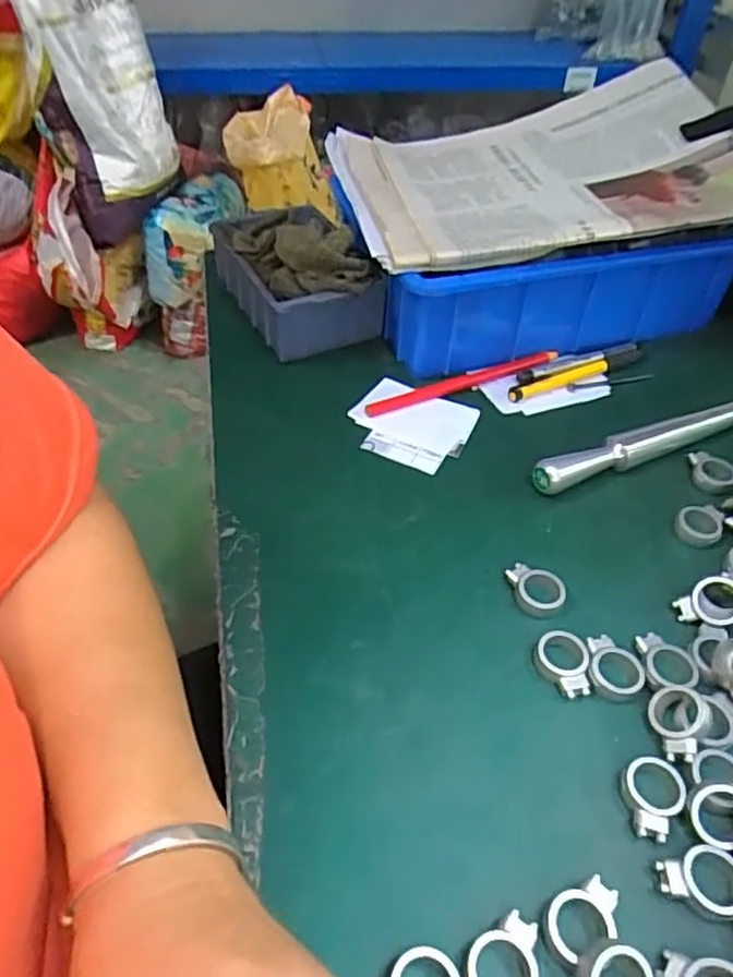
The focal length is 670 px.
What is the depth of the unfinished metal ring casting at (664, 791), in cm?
29.2
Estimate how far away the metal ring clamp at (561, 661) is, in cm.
33.7
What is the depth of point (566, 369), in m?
0.499
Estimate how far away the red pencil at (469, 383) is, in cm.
48.9
